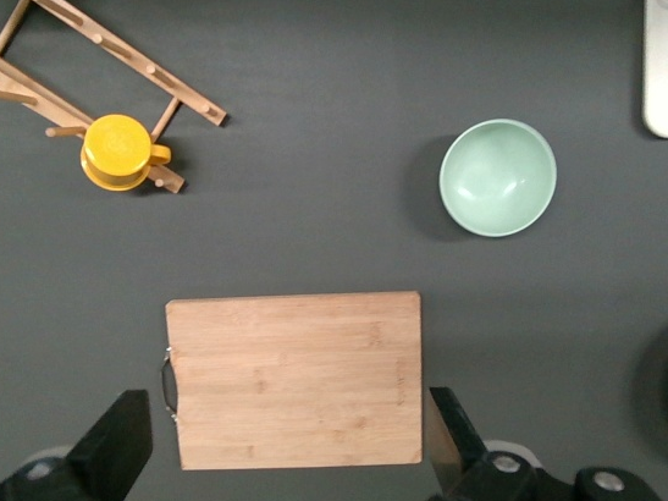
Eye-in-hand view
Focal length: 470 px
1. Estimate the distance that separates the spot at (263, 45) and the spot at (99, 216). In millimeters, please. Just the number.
304
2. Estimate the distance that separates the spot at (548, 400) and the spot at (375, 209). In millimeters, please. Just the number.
355
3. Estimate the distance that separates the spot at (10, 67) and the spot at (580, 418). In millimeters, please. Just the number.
872
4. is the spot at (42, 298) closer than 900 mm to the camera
yep
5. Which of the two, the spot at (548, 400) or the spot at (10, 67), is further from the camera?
spot at (548, 400)
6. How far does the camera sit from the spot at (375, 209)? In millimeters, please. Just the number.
611
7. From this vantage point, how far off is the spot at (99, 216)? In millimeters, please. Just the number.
606
